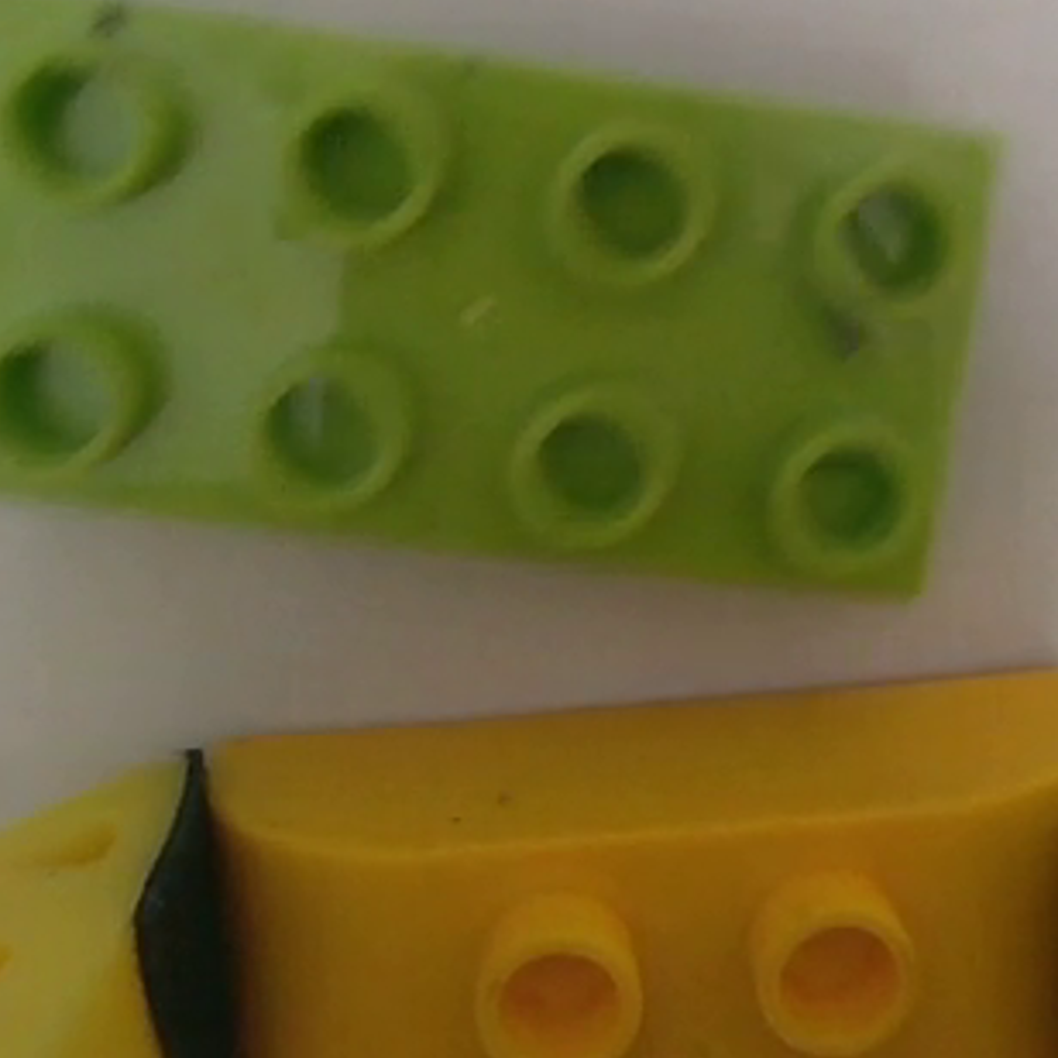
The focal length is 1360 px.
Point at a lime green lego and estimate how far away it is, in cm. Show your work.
Pixel: (462, 334)
Opposite edges: (432, 549), (488, 61)
Span in pixels = sqrt((488 - 432)^2 + (549 - 61)^2) = 491 px
Real span ≈ 3.1 cm
Distance = focal length * real span / span in pixels = 1360 * 3.1 / 491 = 8.6 cm
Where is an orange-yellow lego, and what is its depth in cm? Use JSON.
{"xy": [661, 922], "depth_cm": 7.8}
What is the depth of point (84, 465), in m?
0.081
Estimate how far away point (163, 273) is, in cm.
8.2
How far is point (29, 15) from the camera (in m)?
0.080
